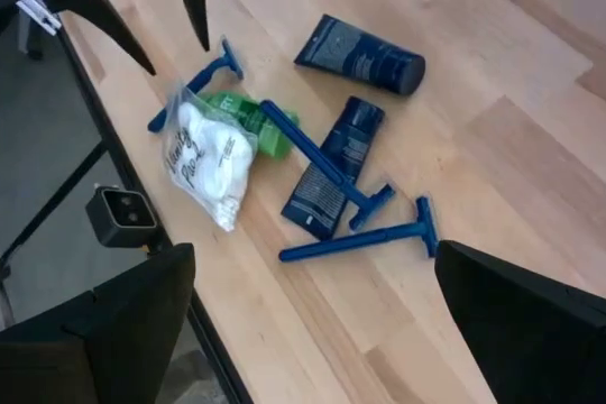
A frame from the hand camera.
Would the NumPy slice img[:, :img.shape[1] // 2] include the white packet seen at 209,145? Answer: yes
Scanning the image column by column from left to right, which do you reach first, the blue razor seen at 372,203 or the white packet seen at 209,145? Answer: the white packet
If your eyes travel down the frame, which of the white packet seen at 209,145 or the dark blue tube seen at 343,51 is the final one they meet? Answer: the white packet
Scanning the photo from top to bottom, which of the blue razor seen at 372,203 or the dark blue tube seen at 343,51 would you reach last? Answer: the blue razor
